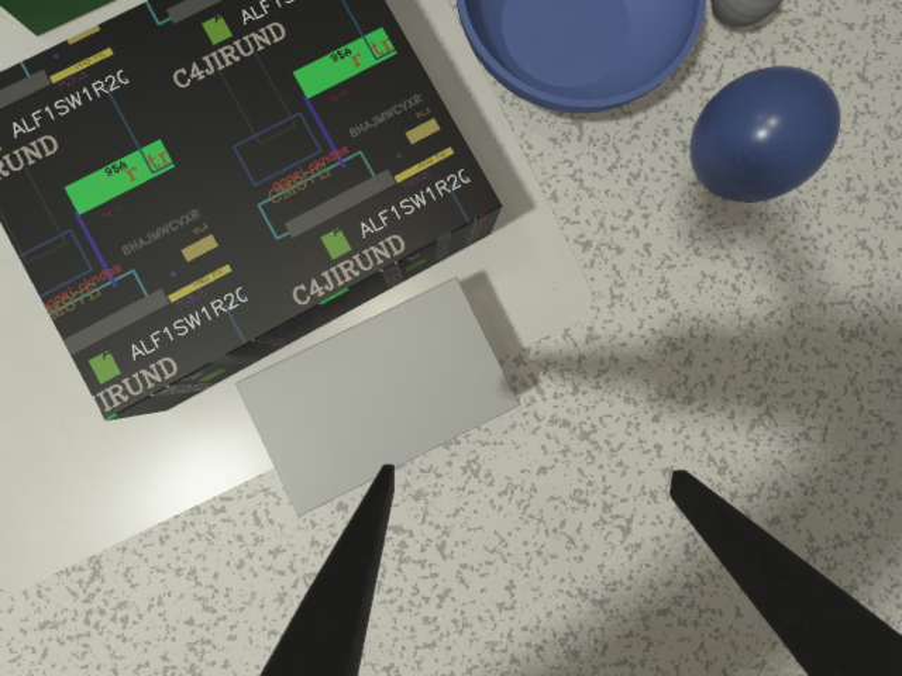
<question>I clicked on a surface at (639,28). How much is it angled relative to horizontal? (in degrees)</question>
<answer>29</answer>
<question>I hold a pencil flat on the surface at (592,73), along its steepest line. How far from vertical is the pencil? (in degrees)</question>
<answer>88</answer>
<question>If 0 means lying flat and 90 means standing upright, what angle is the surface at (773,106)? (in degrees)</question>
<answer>25</answer>
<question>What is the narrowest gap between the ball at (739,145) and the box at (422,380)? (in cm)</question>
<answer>14.7</answer>
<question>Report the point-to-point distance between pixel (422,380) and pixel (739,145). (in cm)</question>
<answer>19.5</answer>
